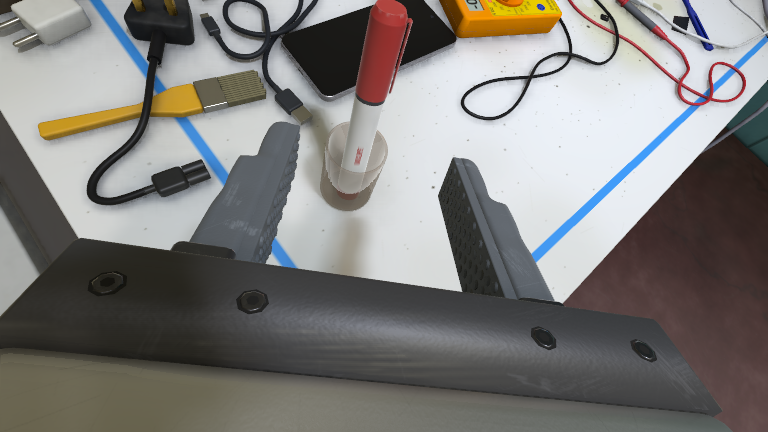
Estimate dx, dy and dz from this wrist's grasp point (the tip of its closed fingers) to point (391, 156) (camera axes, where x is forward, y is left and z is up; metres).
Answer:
(0.153, -0.010, 0.027)

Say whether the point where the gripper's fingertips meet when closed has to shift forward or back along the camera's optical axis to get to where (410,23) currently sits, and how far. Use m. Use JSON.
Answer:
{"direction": "forward", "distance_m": 0.021}

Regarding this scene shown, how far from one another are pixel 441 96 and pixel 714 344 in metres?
1.424

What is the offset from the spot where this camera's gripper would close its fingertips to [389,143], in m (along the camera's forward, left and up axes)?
(0.157, -0.009, 0.038)

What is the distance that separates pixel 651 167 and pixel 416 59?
0.253 meters

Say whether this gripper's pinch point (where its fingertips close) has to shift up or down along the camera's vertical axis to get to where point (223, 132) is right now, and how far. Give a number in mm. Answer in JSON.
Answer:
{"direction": "up", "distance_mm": 41}

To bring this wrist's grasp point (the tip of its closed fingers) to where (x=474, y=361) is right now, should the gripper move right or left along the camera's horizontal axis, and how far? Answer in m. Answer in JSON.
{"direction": "right", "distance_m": 0.019}

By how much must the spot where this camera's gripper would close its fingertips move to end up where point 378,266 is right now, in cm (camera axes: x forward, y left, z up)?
(11.4, 0.0, -5.8)

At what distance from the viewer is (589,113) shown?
1.232ft

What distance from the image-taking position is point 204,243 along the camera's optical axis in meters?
0.082

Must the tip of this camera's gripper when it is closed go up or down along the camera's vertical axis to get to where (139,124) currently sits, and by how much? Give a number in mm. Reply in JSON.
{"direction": "up", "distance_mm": 41}

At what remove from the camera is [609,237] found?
0.321 meters

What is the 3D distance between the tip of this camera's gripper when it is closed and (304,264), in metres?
0.127

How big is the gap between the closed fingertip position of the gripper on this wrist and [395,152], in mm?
159

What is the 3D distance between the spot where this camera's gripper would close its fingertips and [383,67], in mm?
63

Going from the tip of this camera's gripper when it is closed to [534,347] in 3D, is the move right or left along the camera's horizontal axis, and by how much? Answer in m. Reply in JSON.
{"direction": "right", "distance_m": 0.030}

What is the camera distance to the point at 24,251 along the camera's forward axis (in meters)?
0.222

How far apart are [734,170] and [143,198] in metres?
2.083

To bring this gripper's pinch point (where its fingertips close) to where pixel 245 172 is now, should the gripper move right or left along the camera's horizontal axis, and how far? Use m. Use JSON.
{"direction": "left", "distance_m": 0.035}

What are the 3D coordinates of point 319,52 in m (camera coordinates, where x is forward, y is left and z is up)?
(0.318, 0.055, 0.140)
